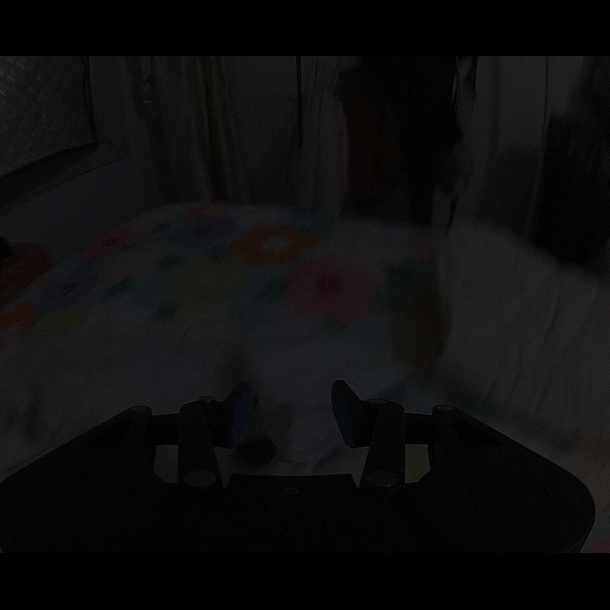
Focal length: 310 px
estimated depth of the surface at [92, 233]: 100 cm
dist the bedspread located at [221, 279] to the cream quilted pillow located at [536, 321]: 47 cm
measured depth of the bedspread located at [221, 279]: 51 cm
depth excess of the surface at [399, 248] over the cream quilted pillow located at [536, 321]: 29 cm
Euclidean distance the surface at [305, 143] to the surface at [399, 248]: 51 cm
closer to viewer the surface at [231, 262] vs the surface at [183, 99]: the surface at [231, 262]
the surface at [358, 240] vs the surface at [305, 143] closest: the surface at [358, 240]
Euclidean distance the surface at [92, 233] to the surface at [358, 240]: 103 cm
